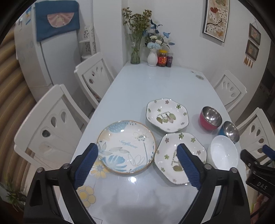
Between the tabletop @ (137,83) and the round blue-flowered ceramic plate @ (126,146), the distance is 41.8 cm.
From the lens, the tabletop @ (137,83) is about 63.0 cm away.
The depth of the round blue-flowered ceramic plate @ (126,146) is 34.8 cm.
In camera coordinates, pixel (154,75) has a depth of 70.4 cm.
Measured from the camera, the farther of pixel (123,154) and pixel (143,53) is pixel (143,53).
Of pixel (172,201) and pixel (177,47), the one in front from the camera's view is pixel (172,201).
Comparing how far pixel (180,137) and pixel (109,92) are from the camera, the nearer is pixel (180,137).
